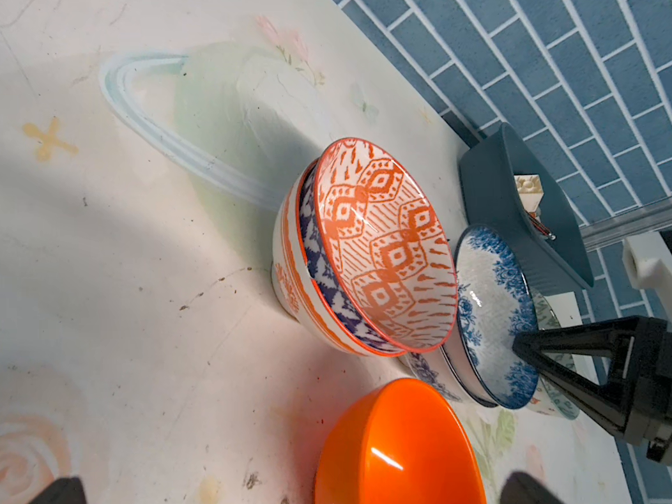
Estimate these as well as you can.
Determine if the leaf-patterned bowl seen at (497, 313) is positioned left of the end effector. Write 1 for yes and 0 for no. 0
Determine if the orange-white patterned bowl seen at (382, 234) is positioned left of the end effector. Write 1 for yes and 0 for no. 0
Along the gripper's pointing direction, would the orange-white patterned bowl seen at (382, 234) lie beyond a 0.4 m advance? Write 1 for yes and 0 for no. 0
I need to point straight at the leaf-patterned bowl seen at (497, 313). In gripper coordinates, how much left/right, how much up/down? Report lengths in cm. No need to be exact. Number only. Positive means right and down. [16, 11]
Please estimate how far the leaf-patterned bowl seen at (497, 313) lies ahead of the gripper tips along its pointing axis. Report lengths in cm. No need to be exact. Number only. 21
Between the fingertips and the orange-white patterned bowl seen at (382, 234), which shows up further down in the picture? the fingertips
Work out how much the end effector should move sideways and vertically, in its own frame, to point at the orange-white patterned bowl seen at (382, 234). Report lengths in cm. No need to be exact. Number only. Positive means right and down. [6, 4]
